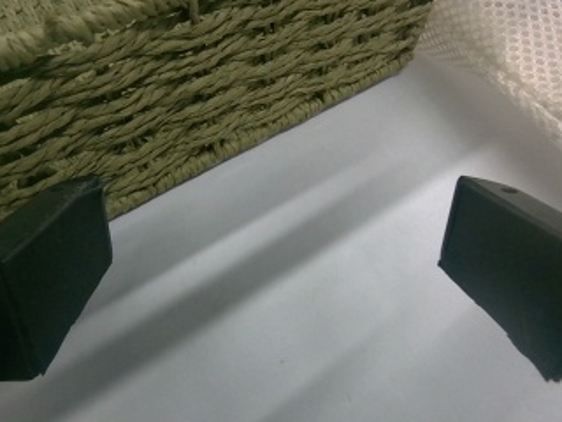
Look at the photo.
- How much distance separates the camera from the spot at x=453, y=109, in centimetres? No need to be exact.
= 18
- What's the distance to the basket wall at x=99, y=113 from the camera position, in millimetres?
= 105
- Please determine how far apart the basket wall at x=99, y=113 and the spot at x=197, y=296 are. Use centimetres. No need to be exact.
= 6
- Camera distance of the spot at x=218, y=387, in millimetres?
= 108
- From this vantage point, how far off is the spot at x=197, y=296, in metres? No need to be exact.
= 0.12
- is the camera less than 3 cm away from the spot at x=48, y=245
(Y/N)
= N
